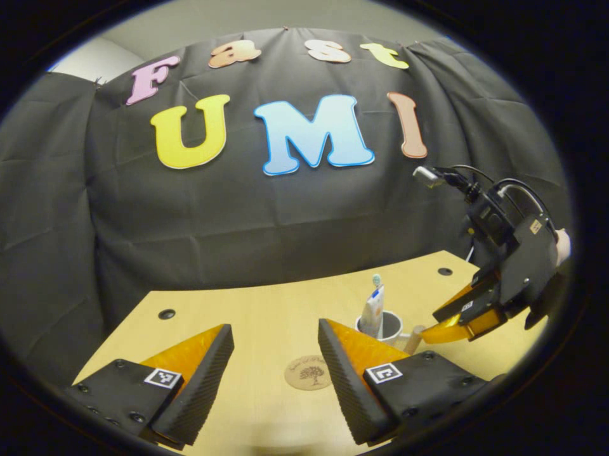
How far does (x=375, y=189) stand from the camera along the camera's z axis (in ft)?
2.549

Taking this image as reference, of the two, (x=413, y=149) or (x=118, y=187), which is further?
(x=413, y=149)

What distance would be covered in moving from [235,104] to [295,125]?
0.281 m

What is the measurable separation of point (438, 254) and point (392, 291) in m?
0.415

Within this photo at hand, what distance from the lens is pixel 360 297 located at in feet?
1.822

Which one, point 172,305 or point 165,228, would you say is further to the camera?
point 165,228

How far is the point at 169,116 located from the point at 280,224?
2.444 ft

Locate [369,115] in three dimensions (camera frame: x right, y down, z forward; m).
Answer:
(0.317, -0.568, 0.754)

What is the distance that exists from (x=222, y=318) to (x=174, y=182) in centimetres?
59.8

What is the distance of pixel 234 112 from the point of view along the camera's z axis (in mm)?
673

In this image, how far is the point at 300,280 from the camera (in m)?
0.758

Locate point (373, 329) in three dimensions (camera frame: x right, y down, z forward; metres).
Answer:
(0.122, 0.185, 0.284)

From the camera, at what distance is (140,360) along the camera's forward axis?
9.72 inches

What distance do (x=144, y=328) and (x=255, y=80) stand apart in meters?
1.167

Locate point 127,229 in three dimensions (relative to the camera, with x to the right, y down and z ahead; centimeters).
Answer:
(-75.4, 0.2, 62.8)

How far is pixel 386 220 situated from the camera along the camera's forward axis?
79.4 centimetres

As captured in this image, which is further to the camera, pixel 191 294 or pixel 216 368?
pixel 191 294

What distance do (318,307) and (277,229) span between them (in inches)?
13.79

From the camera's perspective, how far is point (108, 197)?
1.948ft

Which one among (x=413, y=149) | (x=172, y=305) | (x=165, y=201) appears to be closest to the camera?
(x=172, y=305)

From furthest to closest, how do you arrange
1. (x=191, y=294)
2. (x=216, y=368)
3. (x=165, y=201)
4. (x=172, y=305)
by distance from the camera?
(x=165, y=201), (x=191, y=294), (x=172, y=305), (x=216, y=368)

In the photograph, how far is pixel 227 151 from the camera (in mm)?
682

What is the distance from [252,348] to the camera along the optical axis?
36.3cm
